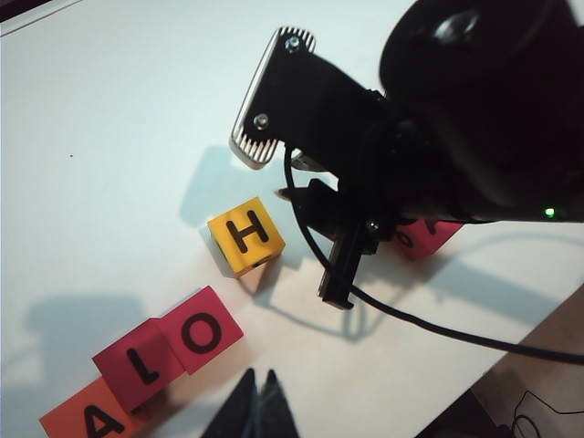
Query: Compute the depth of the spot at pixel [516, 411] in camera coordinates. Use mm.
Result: 1031 mm
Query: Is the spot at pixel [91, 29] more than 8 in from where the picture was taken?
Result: Yes
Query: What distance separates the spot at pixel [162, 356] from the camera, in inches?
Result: 13 in
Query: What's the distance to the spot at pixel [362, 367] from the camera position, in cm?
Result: 39 cm
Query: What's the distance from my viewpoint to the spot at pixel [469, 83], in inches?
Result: 5 in
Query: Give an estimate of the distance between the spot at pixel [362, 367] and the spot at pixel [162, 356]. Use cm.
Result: 18 cm
